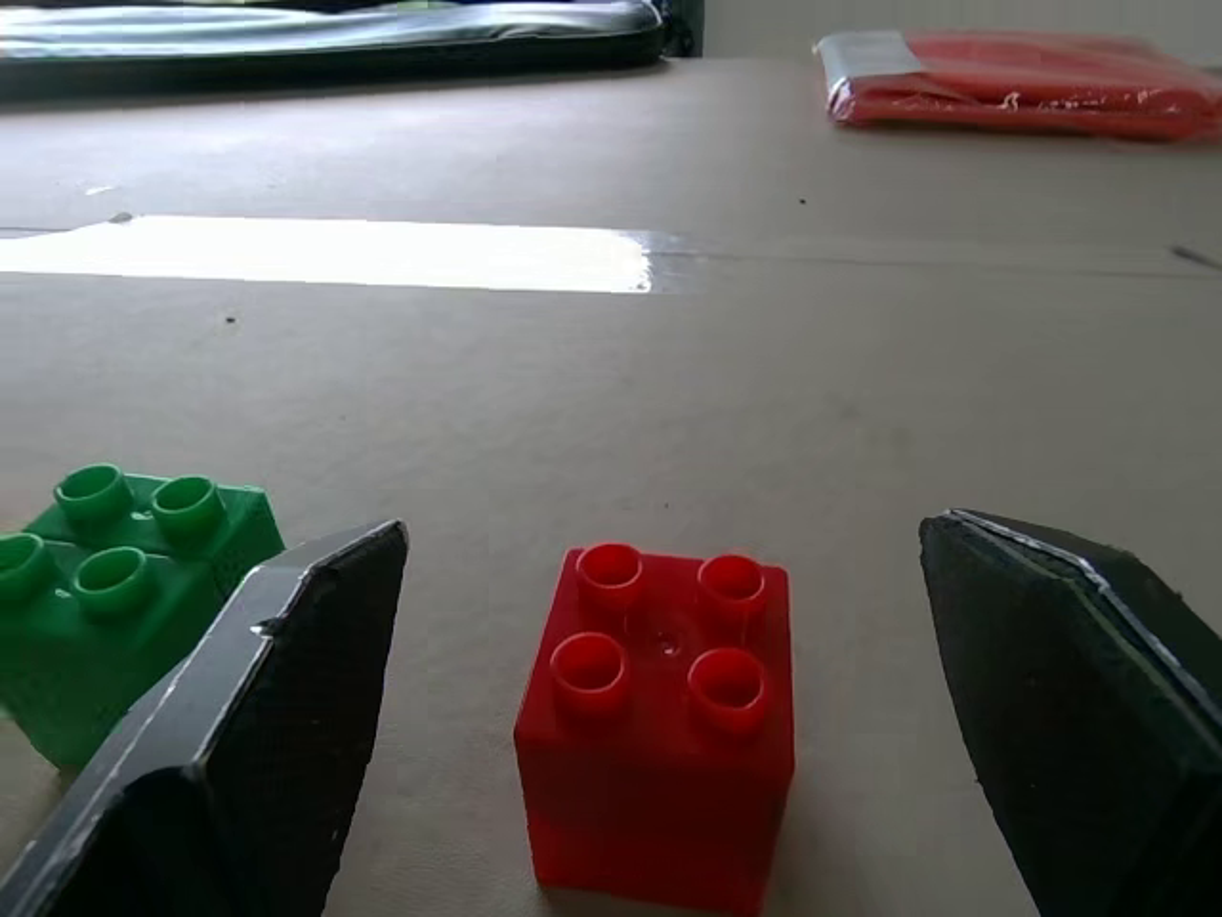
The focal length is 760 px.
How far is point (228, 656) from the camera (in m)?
0.07
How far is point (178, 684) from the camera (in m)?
0.06
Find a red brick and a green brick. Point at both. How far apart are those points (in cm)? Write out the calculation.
Red brick: at (661, 728), depth ≈ 8.8 cm
Green brick: at (113, 593), depth ≈ 9.7 cm
Offset in the image plane ≈ 7.1 cm
Depth offset = 9.7 − 8.8 = 0.9 cm
Straight-line distance = √(offset in the image plane² + depth offset²) = √(7.1² + 0.9²) = 7.2 cm
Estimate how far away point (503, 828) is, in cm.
10.8
